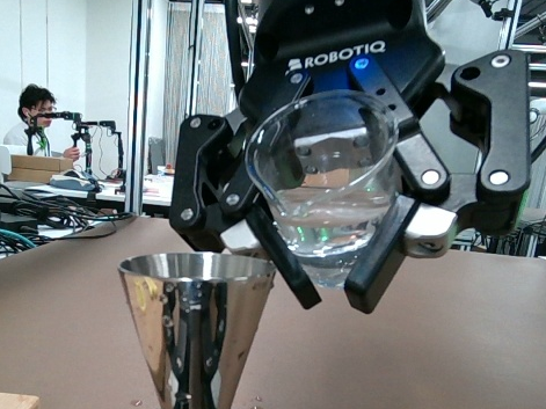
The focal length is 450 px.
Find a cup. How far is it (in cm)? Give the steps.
Position in the image: (320, 155)
Opposite edges: (298, 100), (369, 239)
Size in the image = √((369 − 298)² + (239 − 100)²) = 156 px
True size ≈ 6.5 cm
Depth = focal length × true size ÷ size in the image = 450 × 6.5 ÷ 156 = 18.8 cm
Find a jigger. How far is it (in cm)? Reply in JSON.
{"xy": [196, 304], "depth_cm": 11.2}
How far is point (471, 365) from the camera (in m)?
0.465
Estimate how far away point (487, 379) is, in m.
0.434
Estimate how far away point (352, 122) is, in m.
0.177
